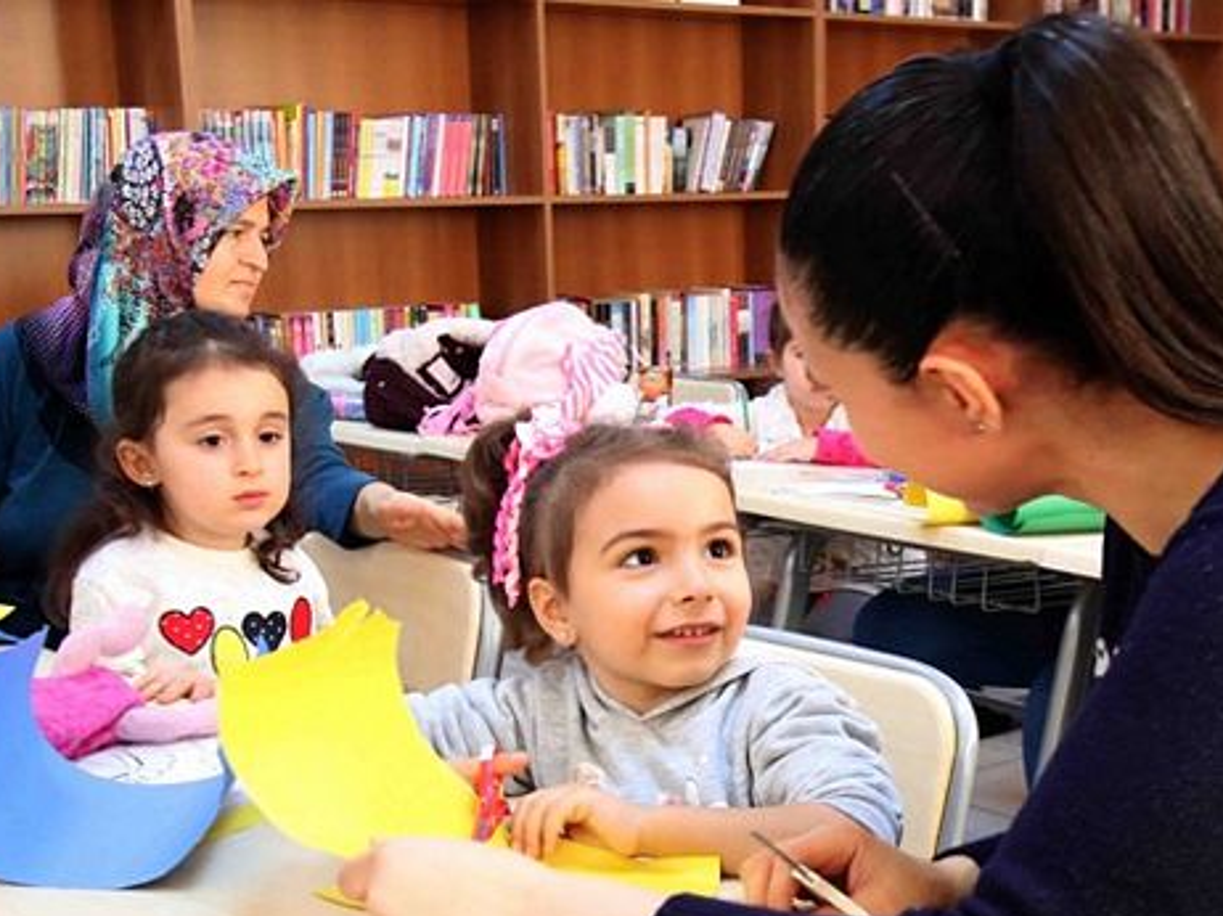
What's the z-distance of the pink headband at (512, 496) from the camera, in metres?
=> 2.22
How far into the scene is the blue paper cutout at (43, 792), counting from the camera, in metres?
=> 1.79
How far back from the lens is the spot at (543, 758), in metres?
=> 2.14
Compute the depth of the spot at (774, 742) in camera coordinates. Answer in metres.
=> 2.05
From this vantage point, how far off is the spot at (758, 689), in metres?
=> 2.11
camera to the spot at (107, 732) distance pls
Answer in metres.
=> 2.07
